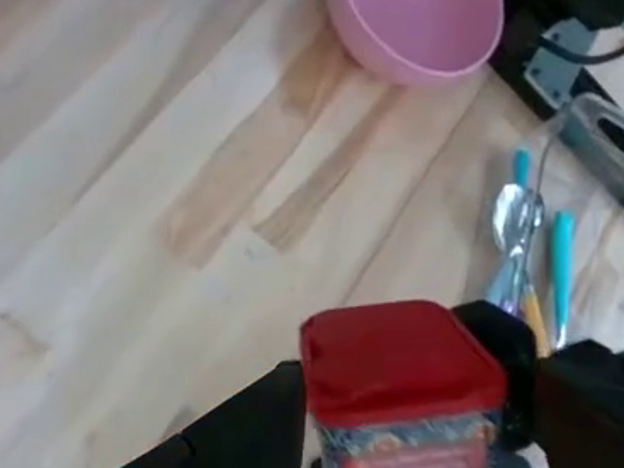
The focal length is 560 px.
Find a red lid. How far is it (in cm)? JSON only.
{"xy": [397, 366], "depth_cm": 12.9}
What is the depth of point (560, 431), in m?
0.102
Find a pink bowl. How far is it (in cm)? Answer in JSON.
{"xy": [420, 36], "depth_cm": 46.5}
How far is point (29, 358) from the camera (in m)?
0.331
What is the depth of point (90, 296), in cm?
35.0
